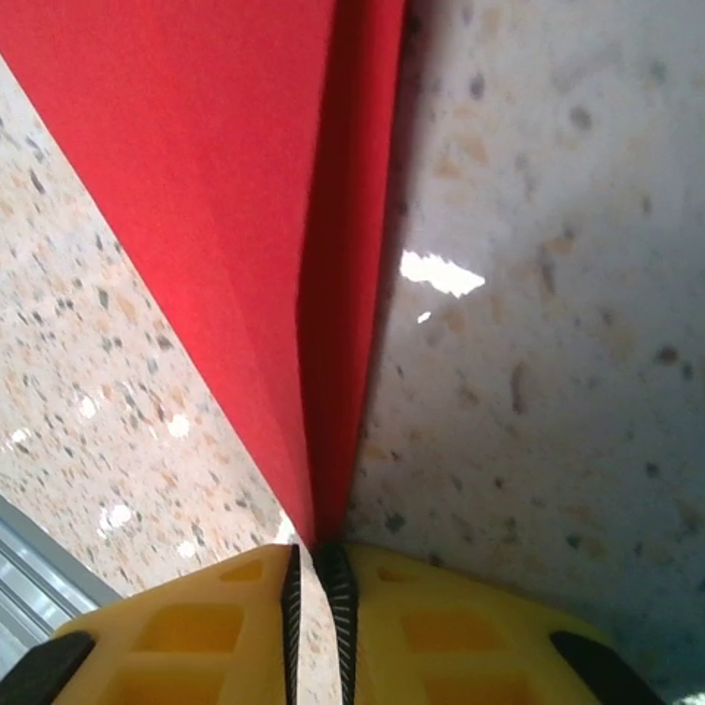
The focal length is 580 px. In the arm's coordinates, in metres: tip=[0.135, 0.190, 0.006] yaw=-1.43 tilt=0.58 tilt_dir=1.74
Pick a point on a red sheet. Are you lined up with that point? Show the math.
Red sheet: pixel (222, 128)
Going straight down, the gripper lands at: (319, 571)
Error right in the picture ~ -0.013 m
Error up in the picture ~ 0.066 m
Picture right, in the arm's axes = (cos(yaw), sin(yaw)) = (cos(-1.43), sin(-1.43)) = (0.140, -0.990)
Picture up, in the arm's axes = (-sin(yaw), cos(yaw)) = (0.990, 0.140)
Move = error right * picture right + error up * picture up = -0.013 * (0.140, -0.990) + 0.066 * (0.990, 0.140) = (0.064, 0.022) m
New position = tip + move = (0.135, 0.190) + (0.064, 0.022) = (0.199, 0.212) m
Length of the move = sqrt(0.064**2 + 0.022**2) = 0.068 m
Lined up (within 0.02 m)? 0.068 >= 0.02, so no
